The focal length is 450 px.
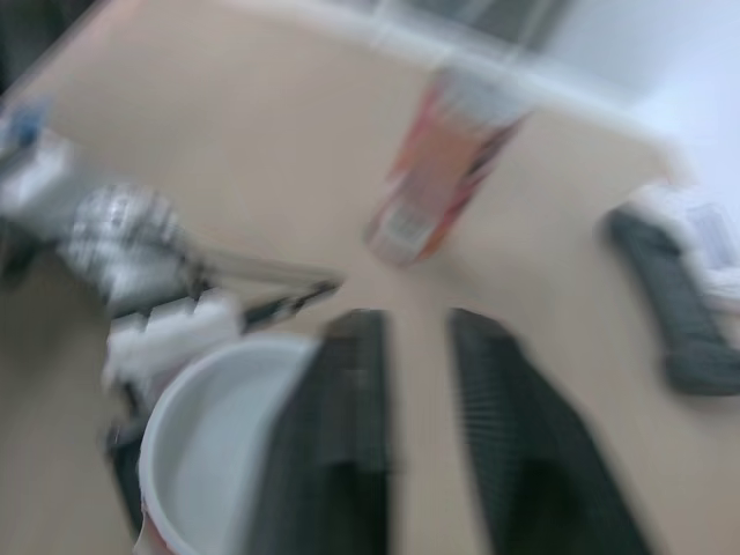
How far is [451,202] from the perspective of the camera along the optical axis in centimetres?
33.0

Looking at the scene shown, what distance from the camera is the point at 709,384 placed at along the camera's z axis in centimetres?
39.2

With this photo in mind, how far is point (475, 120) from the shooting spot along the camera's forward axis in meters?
0.280

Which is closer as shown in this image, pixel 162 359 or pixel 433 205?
pixel 162 359

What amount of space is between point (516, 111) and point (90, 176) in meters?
0.250

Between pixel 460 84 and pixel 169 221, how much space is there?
0.655 ft

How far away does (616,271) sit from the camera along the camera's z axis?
0.480 meters

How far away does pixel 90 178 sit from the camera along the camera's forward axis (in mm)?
245

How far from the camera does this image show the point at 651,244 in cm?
48.4

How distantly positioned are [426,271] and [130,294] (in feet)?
0.755

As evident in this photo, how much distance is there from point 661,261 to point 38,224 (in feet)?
1.758

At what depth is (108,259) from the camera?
0.791ft

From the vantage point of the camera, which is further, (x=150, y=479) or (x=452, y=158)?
(x=452, y=158)

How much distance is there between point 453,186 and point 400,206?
4.8cm

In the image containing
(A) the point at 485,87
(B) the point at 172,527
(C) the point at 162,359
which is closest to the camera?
(B) the point at 172,527

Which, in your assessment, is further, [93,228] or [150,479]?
[93,228]

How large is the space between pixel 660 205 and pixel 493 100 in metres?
0.404

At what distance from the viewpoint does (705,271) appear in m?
0.503

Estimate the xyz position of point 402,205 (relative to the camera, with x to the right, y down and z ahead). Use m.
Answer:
(0.024, -0.056, 0.347)

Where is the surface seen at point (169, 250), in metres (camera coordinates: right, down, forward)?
(-0.119, -0.016, 0.264)

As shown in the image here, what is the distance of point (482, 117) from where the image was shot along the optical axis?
0.277 metres

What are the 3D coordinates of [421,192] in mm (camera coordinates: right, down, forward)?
(37, -63, 332)

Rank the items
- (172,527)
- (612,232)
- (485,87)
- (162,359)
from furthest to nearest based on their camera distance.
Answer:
(612,232) > (485,87) > (162,359) > (172,527)
